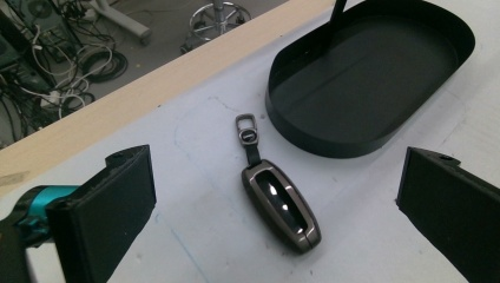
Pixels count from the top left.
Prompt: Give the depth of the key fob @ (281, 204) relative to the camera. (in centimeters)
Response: 21.6 cm

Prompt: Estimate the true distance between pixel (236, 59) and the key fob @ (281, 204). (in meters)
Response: 0.234 m

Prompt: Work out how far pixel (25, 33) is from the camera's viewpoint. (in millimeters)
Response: 1180 mm

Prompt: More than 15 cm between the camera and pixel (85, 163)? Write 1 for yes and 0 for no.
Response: 1

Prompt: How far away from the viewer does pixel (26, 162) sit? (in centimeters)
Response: 28.6 cm

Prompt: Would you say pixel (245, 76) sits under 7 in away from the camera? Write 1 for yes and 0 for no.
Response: 0

